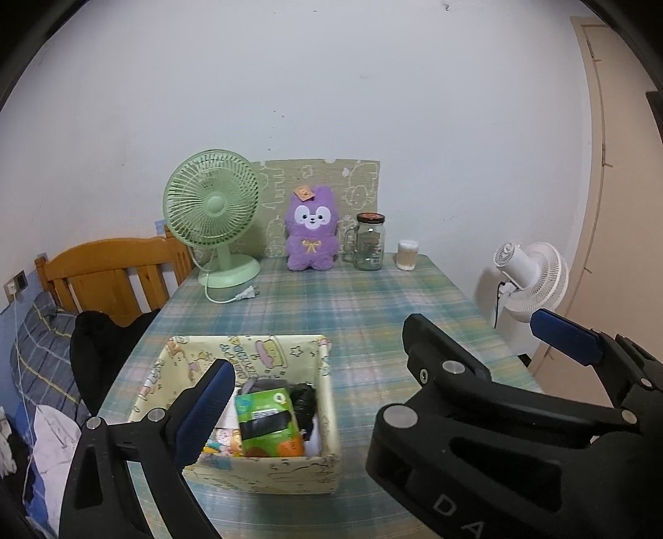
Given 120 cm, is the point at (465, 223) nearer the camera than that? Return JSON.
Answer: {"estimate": true}
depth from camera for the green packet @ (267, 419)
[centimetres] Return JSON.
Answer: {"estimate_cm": 20.6}
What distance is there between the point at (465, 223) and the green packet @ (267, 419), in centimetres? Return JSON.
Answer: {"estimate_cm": 80.5}
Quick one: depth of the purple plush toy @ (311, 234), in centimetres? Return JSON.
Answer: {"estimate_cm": 62.0}
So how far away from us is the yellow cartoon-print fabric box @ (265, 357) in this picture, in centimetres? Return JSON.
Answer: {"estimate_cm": 28.5}
